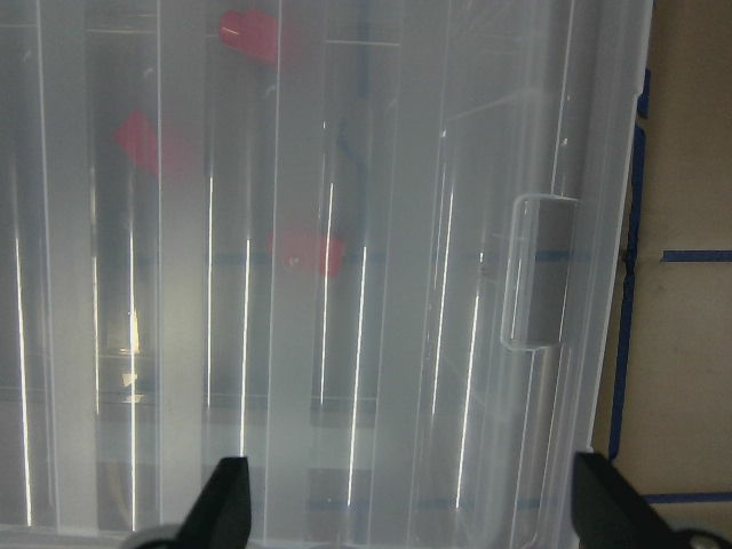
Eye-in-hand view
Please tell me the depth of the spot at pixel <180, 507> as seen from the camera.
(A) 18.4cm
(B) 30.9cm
(B)
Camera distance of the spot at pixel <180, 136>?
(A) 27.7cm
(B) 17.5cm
(A)
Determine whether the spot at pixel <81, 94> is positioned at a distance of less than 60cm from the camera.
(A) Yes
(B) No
(A)
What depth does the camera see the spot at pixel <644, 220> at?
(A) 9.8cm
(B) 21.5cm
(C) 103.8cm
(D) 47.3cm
(D)
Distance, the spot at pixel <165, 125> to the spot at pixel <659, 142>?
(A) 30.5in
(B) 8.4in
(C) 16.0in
(C)
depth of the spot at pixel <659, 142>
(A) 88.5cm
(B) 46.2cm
(B)
